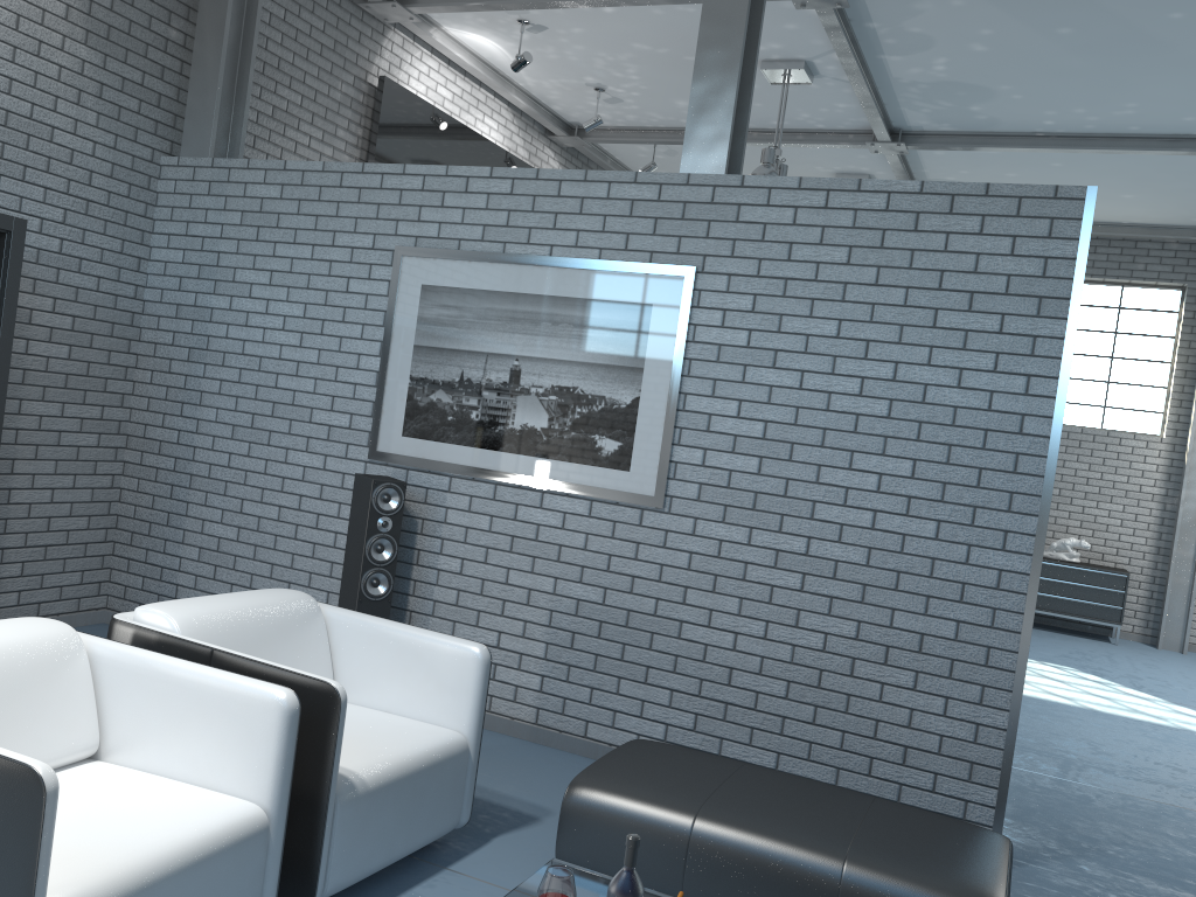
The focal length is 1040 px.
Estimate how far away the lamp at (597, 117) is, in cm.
814.6
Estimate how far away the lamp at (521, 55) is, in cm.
696.2
